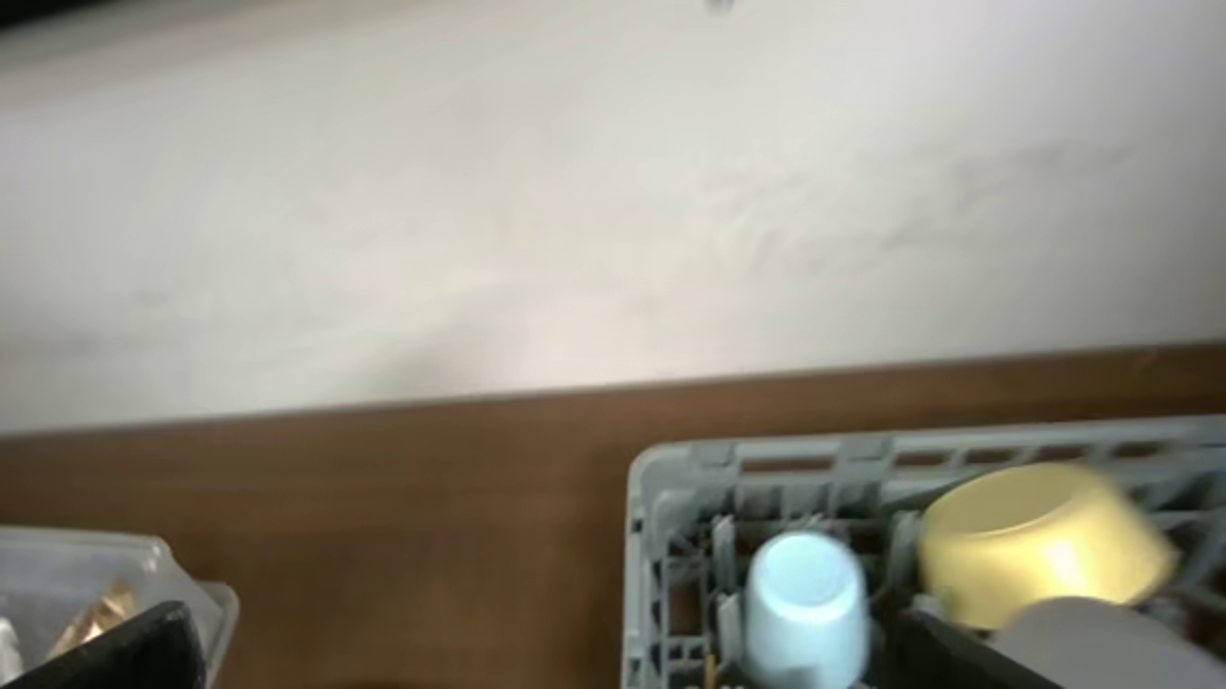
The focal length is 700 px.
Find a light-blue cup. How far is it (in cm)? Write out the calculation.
Pixel: (806, 584)
Endpoints: (746, 613), (867, 613)
Span in pixels = 867 - 746 = 121 px
Physical span ~ 6.4 cm
Distance = focal length * physical span / span in pixels = 700 * 6.4 / 121 = 37.0 cm
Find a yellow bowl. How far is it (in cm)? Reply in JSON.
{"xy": [1037, 535], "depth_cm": 36.4}
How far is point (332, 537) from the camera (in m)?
0.632
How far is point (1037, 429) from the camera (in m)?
0.424
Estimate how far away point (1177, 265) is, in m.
0.500
